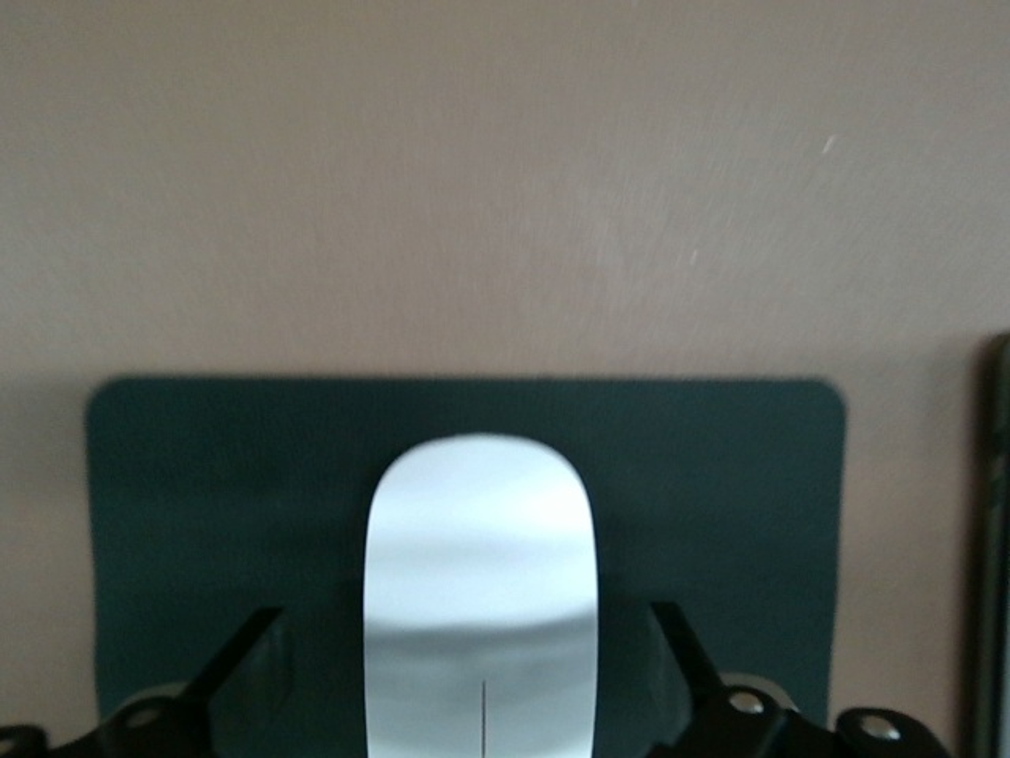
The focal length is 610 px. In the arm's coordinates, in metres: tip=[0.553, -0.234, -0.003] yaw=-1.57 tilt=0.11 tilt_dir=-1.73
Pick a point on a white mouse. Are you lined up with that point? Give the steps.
White mouse: pixel (482, 586)
Going straight down, the gripper lands at: (471, 617)
Gap right in the picture ≈ 0.003 m
Gap up in the picture ≈ 0.010 m
Picture right, in the arm's axes = (cos(yaw), sin(yaw)) = (cos(-1.57), sin(-1.57)) = (0.001, -1.000)
Picture up, in the arm's axes = (-sin(yaw), cos(yaw)) = (1.000, 0.001)
Move = gap right · picture right + gap up · picture up = 0.003 · (0.001, -1.000) + 0.010 · (1.000, 0.001) = (0.010, -0.003) m
Target = tip + move = (0.553, -0.234) + (0.010, -0.003) = (0.563, -0.237) m
Distance to move = √(0.010² + (-0.003)²) = 0.010 m
Lined up (within 0.02 m)? 0.010 < 0.02, so yes
